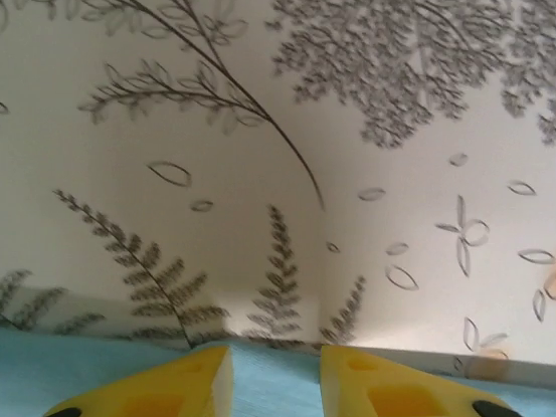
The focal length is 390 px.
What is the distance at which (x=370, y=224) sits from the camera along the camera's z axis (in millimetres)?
91

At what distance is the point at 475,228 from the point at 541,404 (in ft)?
0.20

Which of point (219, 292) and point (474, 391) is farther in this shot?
point (219, 292)

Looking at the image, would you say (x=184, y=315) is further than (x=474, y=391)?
Yes

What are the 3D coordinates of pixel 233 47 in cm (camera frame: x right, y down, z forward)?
(-0.9, -3.1, 7.5)

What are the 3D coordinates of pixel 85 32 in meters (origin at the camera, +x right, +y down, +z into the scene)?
(-0.035, -0.032, 0.070)

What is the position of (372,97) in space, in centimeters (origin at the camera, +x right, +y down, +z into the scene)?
(2.0, -2.3, 8.3)

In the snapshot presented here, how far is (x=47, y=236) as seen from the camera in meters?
0.08

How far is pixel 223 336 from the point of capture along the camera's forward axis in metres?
0.09

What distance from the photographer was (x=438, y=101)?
86 mm

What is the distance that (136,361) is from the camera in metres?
0.09

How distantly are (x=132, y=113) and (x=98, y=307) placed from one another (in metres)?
0.04

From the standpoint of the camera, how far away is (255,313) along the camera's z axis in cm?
9.2

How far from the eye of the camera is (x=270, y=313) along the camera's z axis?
0.303 feet

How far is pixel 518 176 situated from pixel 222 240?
7.1cm

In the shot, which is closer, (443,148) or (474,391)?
(474,391)

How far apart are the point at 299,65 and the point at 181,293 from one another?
55 millimetres

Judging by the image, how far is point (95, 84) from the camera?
7.3cm

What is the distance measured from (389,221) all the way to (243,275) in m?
0.04

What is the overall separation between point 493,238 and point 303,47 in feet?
0.21

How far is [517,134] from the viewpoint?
9.1 cm
